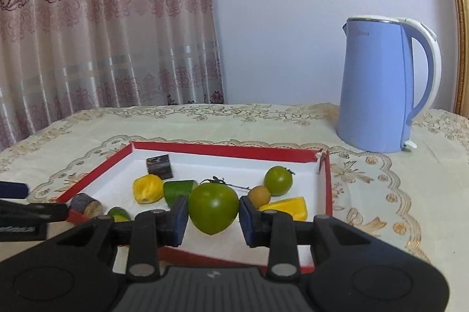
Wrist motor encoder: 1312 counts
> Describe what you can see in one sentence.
A black gripper is at a round green fruit in front of a white tray with a red rim holding small colourful items, with a blue jug and a curtain behind.
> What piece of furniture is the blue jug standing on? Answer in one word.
Table
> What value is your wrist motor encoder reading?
1312 counts
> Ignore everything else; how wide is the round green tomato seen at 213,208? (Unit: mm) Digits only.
31
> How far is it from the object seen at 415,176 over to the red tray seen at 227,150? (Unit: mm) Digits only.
301
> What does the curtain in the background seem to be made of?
Thin, patterned fabric
